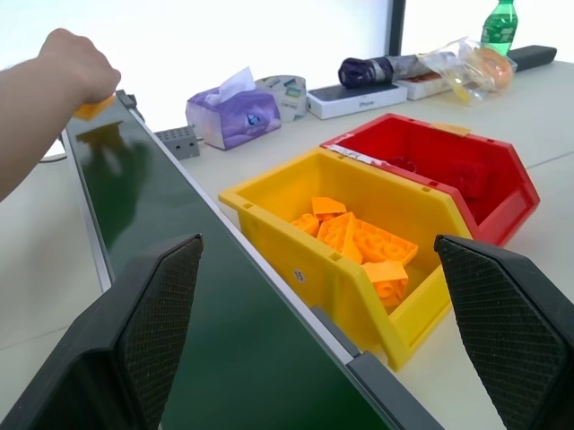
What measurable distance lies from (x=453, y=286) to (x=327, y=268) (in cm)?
12.6

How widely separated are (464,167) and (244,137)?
32.4cm

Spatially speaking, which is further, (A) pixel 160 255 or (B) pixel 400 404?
(B) pixel 400 404

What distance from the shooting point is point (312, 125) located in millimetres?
604

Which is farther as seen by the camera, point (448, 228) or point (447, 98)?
point (447, 98)

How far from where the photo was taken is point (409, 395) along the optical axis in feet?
0.48

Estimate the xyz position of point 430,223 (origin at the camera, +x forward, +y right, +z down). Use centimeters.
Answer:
(28.1, 11.4, 0.5)

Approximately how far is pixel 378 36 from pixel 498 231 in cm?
85.7

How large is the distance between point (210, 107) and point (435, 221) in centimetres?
38.3

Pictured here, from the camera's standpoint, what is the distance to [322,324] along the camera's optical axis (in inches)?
7.16

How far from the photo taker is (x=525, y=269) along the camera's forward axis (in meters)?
0.07

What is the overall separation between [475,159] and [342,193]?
0.14 meters

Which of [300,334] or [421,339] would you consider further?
[421,339]

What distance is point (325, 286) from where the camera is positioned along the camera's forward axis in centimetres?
23.4

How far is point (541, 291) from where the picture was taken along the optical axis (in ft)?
0.22

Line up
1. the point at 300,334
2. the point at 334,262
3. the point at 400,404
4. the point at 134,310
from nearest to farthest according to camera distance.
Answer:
the point at 134,310 → the point at 400,404 → the point at 300,334 → the point at 334,262

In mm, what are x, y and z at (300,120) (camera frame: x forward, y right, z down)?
(625, 22, -170)

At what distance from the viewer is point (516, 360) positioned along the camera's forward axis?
69 millimetres

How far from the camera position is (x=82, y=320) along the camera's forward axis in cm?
6.3

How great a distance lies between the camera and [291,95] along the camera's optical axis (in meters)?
0.60

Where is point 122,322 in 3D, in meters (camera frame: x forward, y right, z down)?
(0.060, -0.028, 0.018)

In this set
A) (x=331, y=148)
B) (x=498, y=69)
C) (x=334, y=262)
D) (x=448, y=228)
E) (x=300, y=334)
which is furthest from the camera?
(x=498, y=69)

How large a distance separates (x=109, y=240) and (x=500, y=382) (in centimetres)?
25.0
